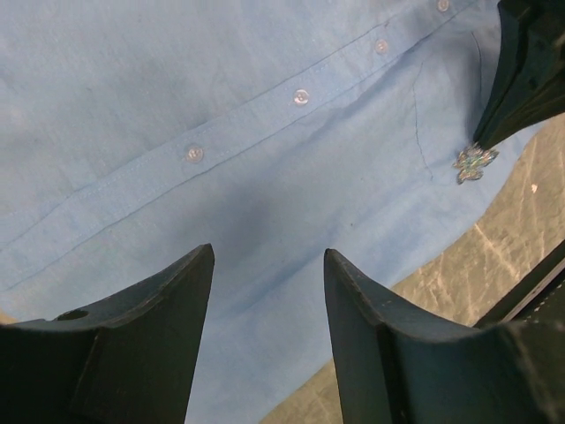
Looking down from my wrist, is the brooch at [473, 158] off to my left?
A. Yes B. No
B
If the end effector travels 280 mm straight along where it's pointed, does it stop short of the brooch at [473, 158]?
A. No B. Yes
A
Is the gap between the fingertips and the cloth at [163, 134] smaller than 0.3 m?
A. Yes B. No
A
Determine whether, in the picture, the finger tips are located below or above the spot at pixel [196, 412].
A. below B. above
B
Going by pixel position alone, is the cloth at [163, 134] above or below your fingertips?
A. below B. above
B
